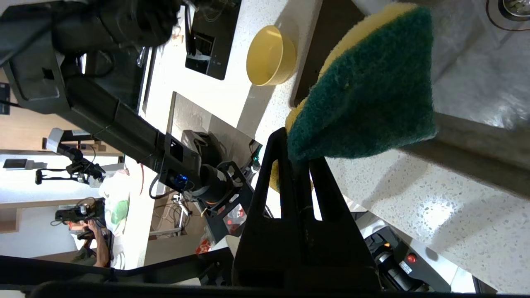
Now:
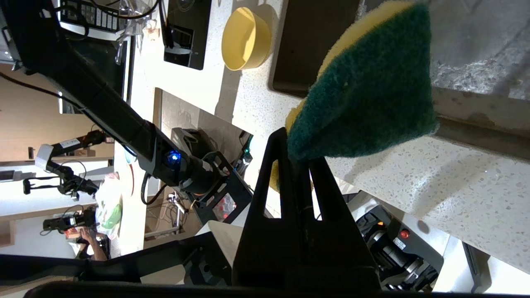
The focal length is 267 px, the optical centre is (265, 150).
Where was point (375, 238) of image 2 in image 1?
[380, 259]
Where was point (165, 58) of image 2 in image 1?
[187, 65]
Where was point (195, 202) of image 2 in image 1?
[206, 210]
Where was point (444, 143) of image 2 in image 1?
[468, 180]
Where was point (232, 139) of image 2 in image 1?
[242, 146]
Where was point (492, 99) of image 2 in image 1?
[515, 135]
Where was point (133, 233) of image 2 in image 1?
[138, 234]
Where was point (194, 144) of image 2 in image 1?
[204, 147]
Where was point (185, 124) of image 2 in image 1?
[196, 127]
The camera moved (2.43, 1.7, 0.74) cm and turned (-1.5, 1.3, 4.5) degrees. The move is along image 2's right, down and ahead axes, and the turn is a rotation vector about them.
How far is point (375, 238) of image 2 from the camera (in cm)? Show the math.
Same point in image 1: (380, 259)
Lens distortion: small
With the camera's turn undone = (380, 259) rotated by (1.5, -1.3, -4.5) degrees = (380, 241)
Disparity in x = 380 − 375 = 5 px, too small to triangulate
Depth by eye ≈ 102.3 cm
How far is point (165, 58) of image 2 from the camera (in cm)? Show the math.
Same point in image 1: (187, 65)
Lens distortion: small
With the camera's turn undone = (187, 65) rotated by (1.5, -1.3, -4.5) degrees = (173, 63)
Disparity in x = 173 − 165 = 8 px, too small to triangulate
Depth by eye ≈ 94.5 cm
